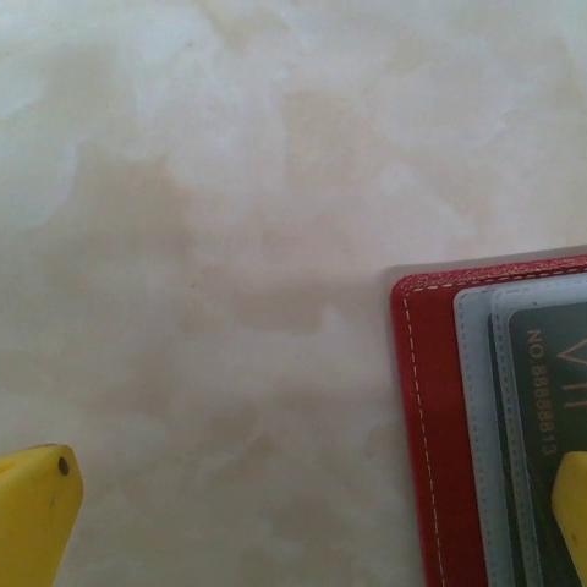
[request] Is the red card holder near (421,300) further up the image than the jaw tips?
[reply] Yes.
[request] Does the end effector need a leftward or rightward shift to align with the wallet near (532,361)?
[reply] Right, I think.
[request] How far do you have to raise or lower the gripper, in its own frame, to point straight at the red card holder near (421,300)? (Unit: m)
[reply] Go 0.027 m up.
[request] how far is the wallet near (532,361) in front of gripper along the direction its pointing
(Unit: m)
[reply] That'd be 0.010 m.
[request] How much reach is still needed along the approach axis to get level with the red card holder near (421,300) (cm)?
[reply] It's 2.1 cm.
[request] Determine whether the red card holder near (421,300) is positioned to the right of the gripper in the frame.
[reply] Yes
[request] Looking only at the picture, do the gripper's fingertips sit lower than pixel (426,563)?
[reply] No.
